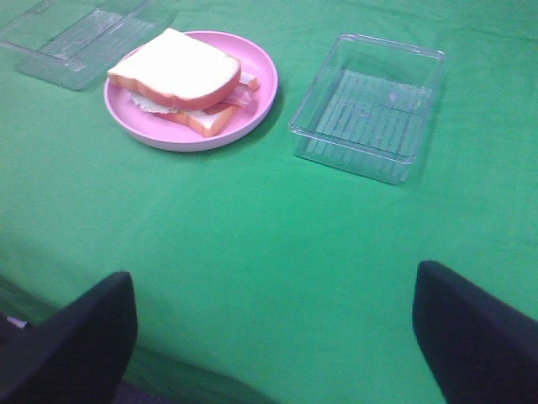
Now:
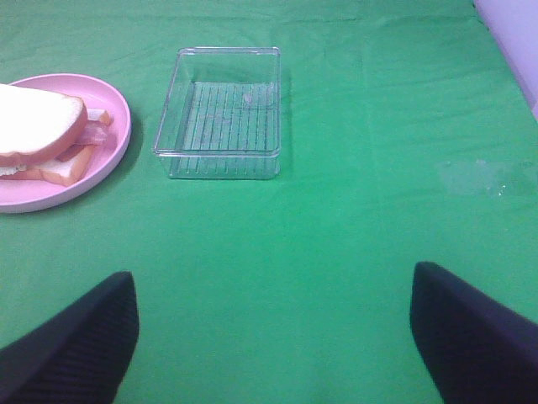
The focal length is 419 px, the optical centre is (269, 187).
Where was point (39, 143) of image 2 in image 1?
[195, 93]
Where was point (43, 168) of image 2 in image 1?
[191, 115]
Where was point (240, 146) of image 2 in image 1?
[372, 143]
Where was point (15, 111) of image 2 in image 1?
[182, 59]
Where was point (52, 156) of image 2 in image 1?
[202, 106]
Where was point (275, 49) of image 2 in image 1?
[439, 53]
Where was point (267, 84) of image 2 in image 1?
[418, 88]
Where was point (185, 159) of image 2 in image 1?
[314, 141]
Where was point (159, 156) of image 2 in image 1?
[292, 131]
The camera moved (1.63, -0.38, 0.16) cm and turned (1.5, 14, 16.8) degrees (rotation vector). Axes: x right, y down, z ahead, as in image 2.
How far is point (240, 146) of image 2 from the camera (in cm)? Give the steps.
Match in image 1: (372, 143)
Lens distortion: small
Without the rotation = (372, 143) rotated by (-1.5, -14, -16.8) degrees = (254, 143)
Disparity in x = 254 - 240 = 14 px
Pixels from centre = 254 - 269 = -15 px
Depth = (focal length * move right - pixels from centre * move ahead) / disparity = (419 * 1.63 - (-15) * 0.16) / 14 = (682.97 - (-2.4)) / 14 = 685.37 / 14 = 49.0 cm
